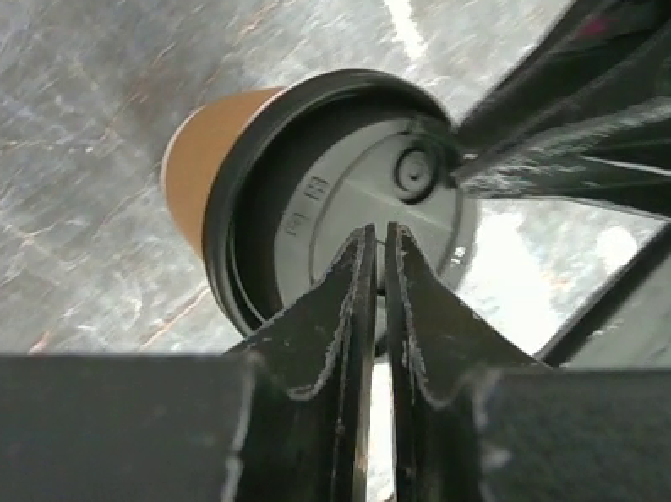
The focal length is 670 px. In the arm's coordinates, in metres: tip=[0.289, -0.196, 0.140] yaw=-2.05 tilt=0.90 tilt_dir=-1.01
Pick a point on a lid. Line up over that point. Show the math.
Lid: at (345, 200)
Spot straight below the gripper: (330, 222)
Offset right in the image ≈ 0.005 m
Offset up in the image ≈ 0.005 m
Image right, in the arm's axes = (cos(yaw), sin(yaw)) = (cos(-2.05), sin(-2.05)) = (-0.461, -0.887)
Image up, in the arm's axes = (-sin(yaw), cos(yaw)) = (0.887, -0.461)
Move = offset right × image right + offset up × image up = 0.005 × (-0.461, -0.887) + 0.005 × (0.887, -0.461) = (0.002, -0.007) m
Goal = tip + move = (0.289, -0.196) + (0.002, -0.007) = (0.291, -0.203) m
Length of the move = √(0.002² + (-0.007)²) = 0.007 m
Lined up to begin with (within 0.02 m)? 0.007 < 0.02, so yes
